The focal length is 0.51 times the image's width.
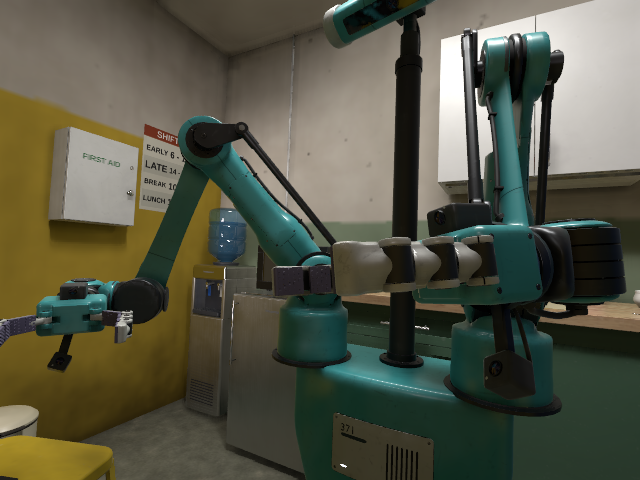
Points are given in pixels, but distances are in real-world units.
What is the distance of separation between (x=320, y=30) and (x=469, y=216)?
2625 millimetres

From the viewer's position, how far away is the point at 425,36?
80.83 inches

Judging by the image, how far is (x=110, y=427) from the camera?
200.4 cm

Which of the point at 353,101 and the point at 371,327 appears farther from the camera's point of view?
the point at 353,101

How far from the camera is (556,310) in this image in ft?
3.907

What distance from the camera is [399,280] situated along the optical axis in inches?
5.75

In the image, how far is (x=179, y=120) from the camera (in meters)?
2.406

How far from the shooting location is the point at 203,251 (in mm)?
2614

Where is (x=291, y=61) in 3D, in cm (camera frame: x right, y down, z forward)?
(-21.2, -132.8, 251.7)

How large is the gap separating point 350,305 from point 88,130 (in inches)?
67.81

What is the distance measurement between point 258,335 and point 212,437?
0.733m

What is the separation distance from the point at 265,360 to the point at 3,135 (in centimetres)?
162.2

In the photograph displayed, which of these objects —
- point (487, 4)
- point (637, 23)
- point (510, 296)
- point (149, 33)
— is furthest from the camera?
point (149, 33)

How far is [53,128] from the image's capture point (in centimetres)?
173.3

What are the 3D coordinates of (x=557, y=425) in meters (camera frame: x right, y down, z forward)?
(0.823, 0.643, 1.172)

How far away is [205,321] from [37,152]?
4.259 feet

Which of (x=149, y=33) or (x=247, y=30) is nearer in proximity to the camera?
(x=149, y=33)

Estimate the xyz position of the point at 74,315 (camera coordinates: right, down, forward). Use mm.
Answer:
(-361, 111, 498)

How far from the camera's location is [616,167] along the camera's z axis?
4.361ft

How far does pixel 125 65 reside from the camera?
6.754 feet

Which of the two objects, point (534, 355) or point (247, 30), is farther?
point (247, 30)

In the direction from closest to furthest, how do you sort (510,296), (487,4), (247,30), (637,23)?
(510,296), (637,23), (487,4), (247,30)

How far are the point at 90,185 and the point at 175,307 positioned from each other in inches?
39.74
